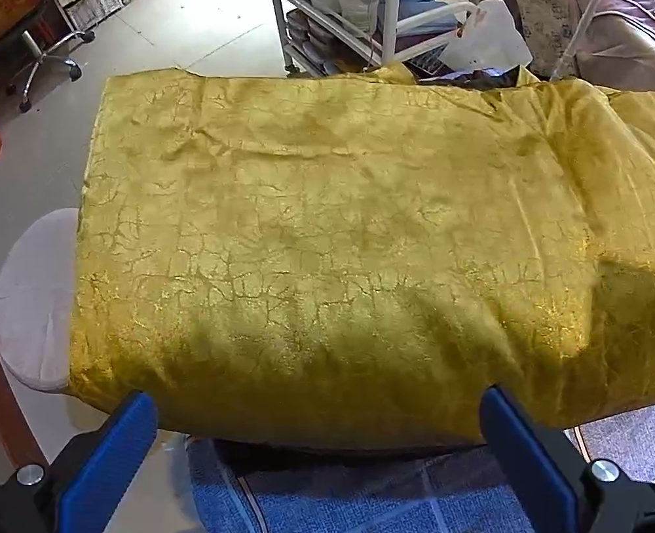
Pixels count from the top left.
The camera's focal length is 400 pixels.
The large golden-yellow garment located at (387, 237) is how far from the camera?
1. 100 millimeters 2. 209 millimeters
2. 209 millimeters
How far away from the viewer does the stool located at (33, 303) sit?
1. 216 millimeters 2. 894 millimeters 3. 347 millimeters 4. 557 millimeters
4. 557 millimeters
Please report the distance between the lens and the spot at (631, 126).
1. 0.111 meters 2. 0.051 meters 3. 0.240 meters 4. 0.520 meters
3. 0.240 meters
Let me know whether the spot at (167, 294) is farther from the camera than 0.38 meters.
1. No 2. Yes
1. No
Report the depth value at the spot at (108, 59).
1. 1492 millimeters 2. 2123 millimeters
1. 1492 millimeters
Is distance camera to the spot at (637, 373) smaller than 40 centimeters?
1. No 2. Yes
2. Yes
